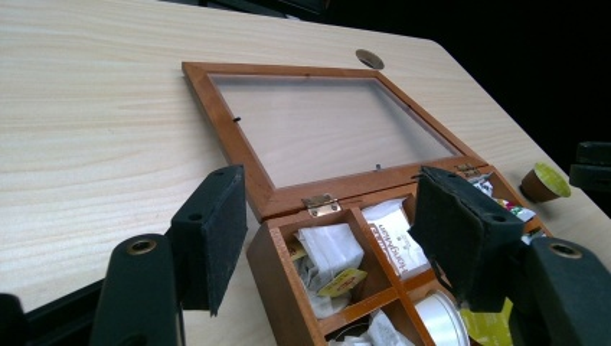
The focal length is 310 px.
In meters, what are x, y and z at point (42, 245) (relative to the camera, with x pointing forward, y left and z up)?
(0.178, 0.151, -0.042)

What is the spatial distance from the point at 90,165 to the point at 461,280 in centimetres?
23.7

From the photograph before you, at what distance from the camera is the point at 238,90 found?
32.0 cm

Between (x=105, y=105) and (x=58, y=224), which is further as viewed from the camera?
(x=105, y=105)

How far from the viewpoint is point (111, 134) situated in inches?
9.34

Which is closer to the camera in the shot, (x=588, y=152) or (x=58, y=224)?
(x=58, y=224)

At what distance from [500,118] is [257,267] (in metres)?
0.512

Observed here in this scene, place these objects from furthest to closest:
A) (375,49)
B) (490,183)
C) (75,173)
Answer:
(375,49)
(490,183)
(75,173)

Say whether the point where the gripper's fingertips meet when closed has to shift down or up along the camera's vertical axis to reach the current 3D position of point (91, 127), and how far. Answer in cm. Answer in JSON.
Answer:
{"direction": "up", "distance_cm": 4.2}

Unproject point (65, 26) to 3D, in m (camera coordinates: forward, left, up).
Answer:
(0.286, 0.221, 0.135)

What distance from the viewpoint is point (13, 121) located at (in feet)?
0.705

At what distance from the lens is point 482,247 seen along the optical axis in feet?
0.235

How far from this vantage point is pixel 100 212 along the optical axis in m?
0.201

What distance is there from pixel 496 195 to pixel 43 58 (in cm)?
42.5

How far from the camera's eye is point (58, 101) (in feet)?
0.777

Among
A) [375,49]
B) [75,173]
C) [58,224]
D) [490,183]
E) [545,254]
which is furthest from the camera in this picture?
[375,49]

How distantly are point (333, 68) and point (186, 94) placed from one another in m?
0.183

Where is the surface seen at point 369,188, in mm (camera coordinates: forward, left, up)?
(236, -48, -11)

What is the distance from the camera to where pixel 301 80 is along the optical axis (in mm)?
359

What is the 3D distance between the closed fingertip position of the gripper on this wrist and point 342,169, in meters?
0.198

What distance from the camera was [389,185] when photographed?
246mm

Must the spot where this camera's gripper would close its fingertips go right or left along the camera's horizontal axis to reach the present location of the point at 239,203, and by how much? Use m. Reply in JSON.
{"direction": "left", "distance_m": 0.029}

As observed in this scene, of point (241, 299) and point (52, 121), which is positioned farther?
point (52, 121)

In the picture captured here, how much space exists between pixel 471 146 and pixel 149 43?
0.420 m

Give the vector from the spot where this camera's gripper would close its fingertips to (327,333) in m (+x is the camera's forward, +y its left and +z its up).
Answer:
(0.045, -0.002, -0.074)

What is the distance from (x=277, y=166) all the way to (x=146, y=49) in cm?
17.8

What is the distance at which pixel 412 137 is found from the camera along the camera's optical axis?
0.391 meters
